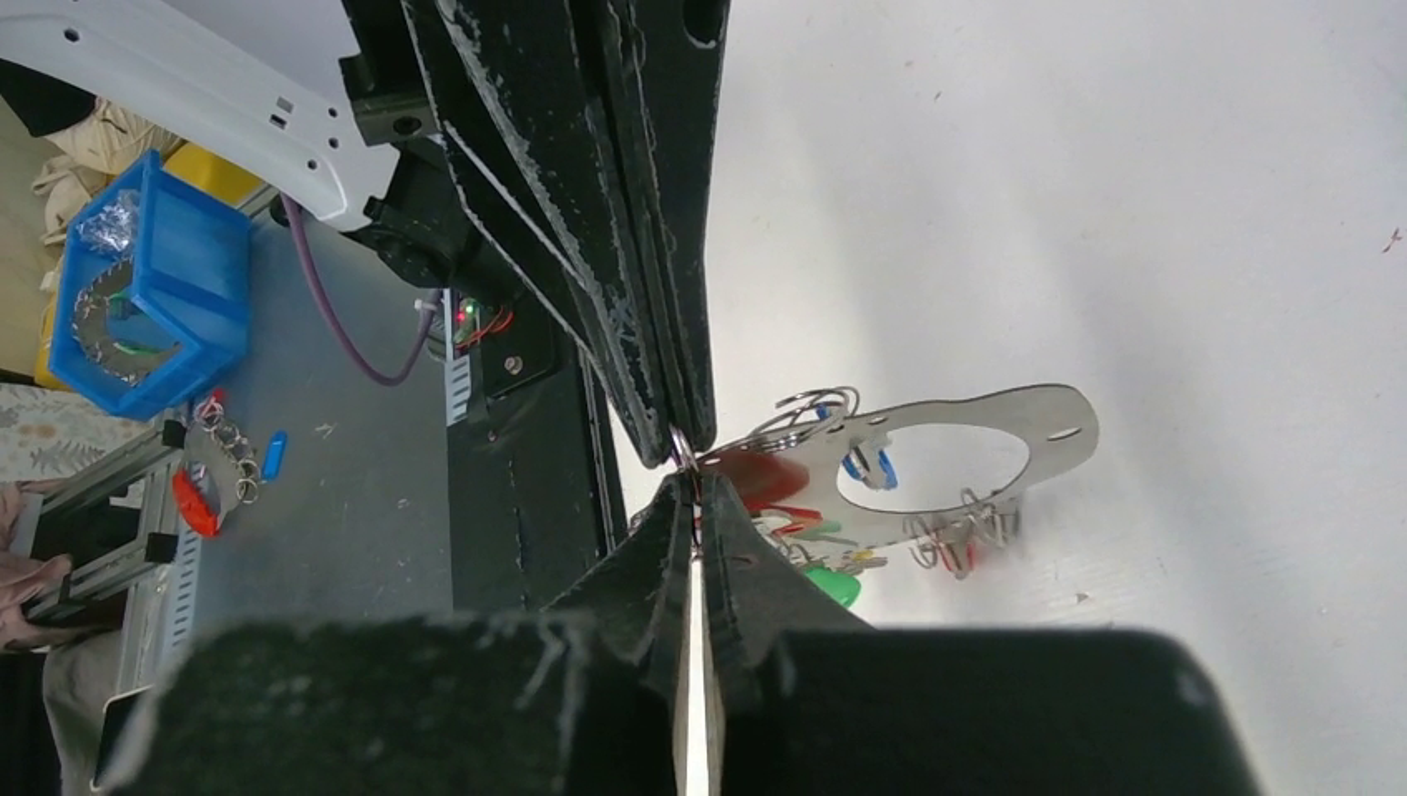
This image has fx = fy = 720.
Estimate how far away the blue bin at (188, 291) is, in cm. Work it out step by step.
Real span ≈ 26.0 cm
Edges: (139, 418), (173, 176)
Span in the image = √((173 − 139)² + (418 − 176)²) = 244 px
Distance from the camera = focal length × real span ÷ span in the image = 720 × 26.0 ÷ 244 = 76.7 cm
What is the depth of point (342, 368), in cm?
66.2
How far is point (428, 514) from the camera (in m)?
0.550
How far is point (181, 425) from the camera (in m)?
0.757
